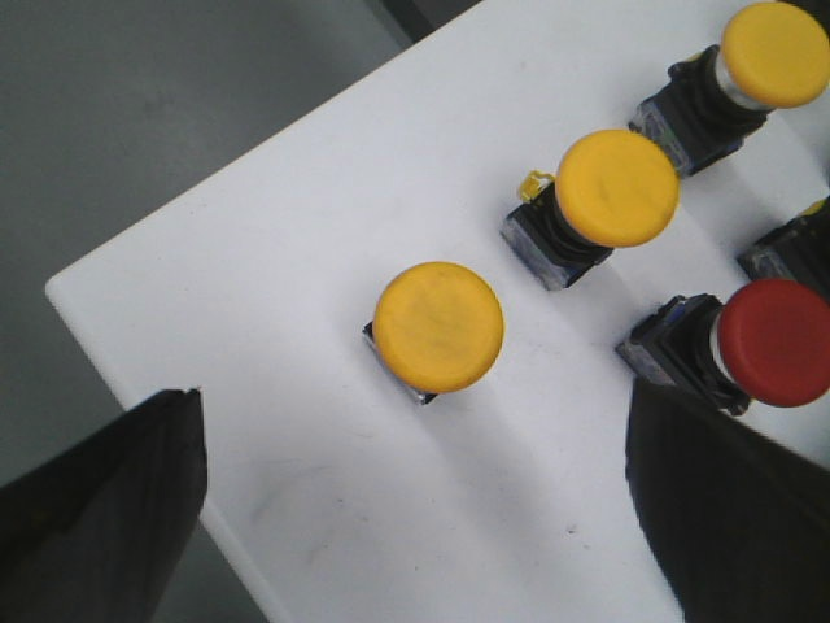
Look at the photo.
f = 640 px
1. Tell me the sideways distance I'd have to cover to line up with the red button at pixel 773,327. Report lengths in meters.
right: 0.108
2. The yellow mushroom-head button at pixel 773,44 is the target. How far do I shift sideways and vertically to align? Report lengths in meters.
right: 0.120, then up: 0.071
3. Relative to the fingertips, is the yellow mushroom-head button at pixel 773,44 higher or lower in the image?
higher
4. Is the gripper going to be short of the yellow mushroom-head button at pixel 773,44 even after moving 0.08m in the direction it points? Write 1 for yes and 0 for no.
1
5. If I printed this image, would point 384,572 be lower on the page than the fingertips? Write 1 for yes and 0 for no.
1
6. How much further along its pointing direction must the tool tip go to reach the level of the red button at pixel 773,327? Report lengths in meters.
0.077
